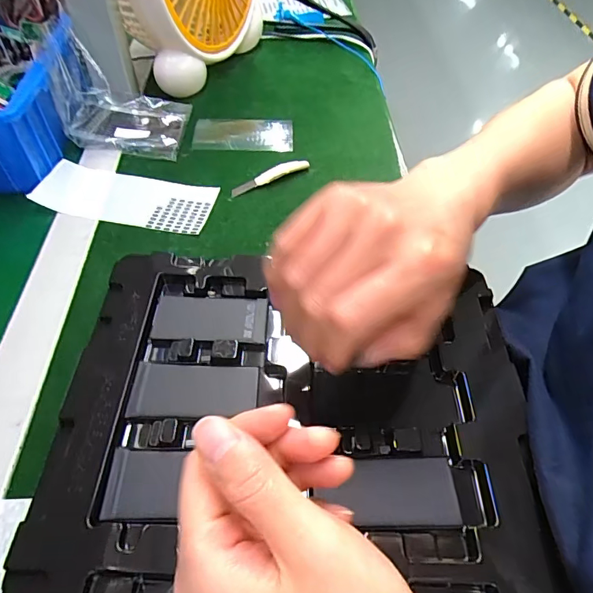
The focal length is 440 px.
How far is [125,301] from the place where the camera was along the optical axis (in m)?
0.30

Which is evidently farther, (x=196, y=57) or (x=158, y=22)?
(x=196, y=57)

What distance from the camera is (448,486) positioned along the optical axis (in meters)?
0.24

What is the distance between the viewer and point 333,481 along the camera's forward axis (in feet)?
0.60

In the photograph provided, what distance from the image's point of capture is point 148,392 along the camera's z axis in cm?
26.9

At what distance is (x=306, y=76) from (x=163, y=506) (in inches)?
20.64

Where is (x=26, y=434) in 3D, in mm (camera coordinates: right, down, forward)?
(-172, 88, 280)

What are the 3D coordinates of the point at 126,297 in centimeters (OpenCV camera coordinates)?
(-11.9, 0.1, 30.6)

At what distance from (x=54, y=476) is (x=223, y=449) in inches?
5.32

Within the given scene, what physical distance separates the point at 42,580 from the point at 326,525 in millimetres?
155

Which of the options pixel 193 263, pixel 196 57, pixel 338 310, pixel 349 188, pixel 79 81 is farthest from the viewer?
pixel 196 57

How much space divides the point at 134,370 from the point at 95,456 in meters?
0.06

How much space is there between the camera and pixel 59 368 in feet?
1.02

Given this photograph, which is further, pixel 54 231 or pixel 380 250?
pixel 54 231

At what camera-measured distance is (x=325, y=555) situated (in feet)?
0.45

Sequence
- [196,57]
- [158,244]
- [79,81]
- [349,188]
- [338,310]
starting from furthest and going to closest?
1. [196,57]
2. [79,81]
3. [158,244]
4. [349,188]
5. [338,310]

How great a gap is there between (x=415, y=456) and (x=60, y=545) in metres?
0.19

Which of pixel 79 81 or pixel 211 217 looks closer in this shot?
pixel 211 217

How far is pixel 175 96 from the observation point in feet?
1.72

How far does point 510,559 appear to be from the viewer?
213 millimetres

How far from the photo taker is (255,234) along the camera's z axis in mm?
397

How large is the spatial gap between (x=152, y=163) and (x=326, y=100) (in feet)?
0.74

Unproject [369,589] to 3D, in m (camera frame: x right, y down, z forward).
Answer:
(0.022, 0.089, 0.133)
